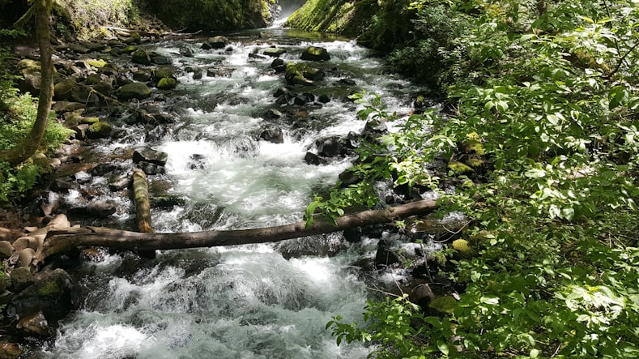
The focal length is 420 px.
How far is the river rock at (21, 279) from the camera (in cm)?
487.5
